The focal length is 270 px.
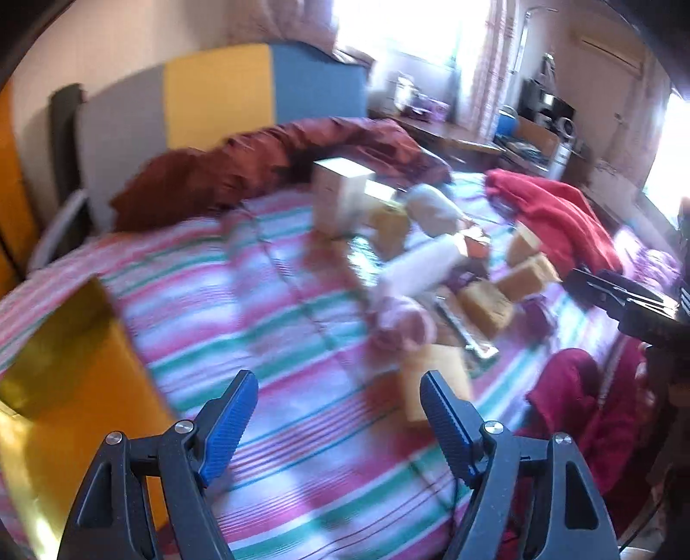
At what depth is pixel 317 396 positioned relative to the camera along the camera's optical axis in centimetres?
20.8

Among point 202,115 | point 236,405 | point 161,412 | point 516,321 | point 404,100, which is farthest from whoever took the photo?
point 404,100

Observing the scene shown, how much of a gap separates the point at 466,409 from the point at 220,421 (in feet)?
0.277

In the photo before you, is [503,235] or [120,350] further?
[503,235]

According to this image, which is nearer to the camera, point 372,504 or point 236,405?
point 236,405

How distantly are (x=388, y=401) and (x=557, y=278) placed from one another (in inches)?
10.98

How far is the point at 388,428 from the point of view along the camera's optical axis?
0.194 metres

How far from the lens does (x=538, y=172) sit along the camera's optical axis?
123.4 centimetres

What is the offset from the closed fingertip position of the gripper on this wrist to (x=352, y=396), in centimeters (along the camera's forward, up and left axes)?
(8.0, -4.5, -1.1)

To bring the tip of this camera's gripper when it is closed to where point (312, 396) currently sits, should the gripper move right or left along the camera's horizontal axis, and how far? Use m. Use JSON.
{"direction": "left", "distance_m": 0.022}

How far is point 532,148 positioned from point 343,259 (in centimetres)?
195.3

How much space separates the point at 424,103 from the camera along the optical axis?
108.5 centimetres

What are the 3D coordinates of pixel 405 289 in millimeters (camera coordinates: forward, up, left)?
(242, 11, -62)

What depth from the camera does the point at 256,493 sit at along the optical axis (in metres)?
0.151

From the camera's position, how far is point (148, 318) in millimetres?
238

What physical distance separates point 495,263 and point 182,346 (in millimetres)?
434

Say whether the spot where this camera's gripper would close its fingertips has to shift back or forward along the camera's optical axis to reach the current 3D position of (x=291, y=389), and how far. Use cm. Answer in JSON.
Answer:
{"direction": "forward", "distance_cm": 8.0}

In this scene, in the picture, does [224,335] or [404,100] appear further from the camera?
[404,100]

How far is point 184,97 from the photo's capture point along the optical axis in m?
0.557

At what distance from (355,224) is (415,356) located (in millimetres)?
209

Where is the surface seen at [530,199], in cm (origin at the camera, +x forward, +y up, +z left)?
(43.5, 22.0, -41.4)

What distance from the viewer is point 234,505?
14.1cm

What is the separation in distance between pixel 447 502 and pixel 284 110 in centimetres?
105.3

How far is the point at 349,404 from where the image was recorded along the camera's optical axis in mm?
205

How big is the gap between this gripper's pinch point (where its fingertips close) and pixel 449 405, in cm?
6.1

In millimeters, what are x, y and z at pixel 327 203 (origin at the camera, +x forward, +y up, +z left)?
(324, 125, 15)

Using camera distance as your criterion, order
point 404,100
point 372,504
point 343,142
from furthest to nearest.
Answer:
point 404,100 → point 343,142 → point 372,504
